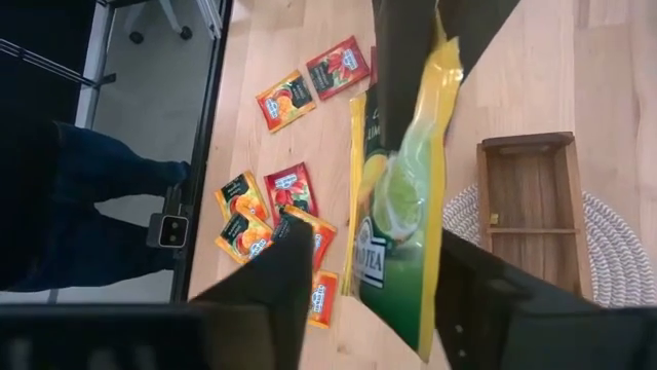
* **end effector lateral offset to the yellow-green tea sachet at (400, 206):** 0.8 cm to the right
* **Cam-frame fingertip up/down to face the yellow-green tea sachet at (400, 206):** Up
